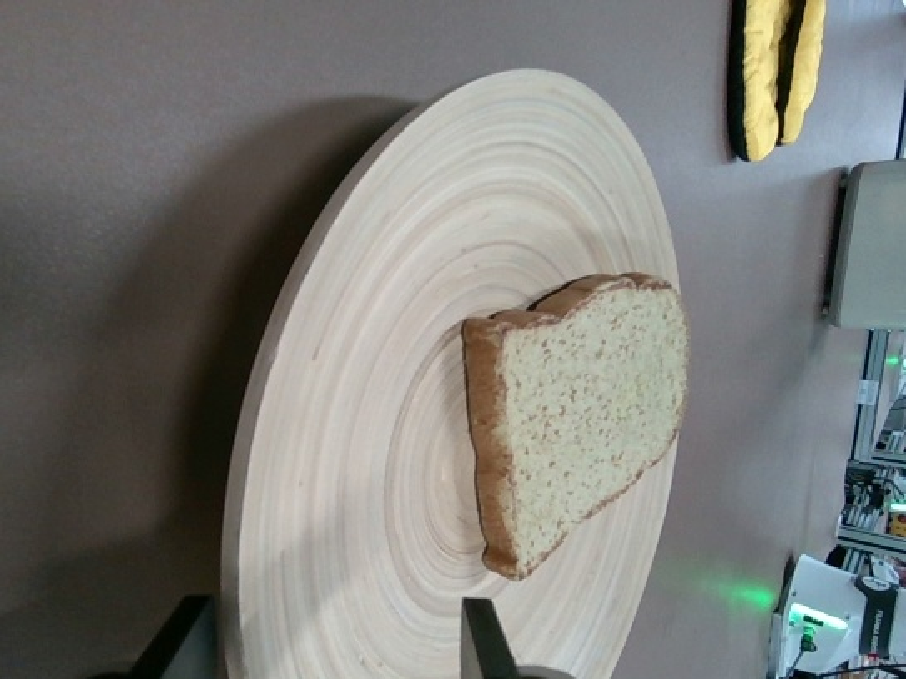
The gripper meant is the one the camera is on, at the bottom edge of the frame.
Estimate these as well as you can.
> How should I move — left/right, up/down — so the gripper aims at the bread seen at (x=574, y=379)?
9.6 cm to the right, then 6.4 cm up.
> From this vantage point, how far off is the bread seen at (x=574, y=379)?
28.2 cm.
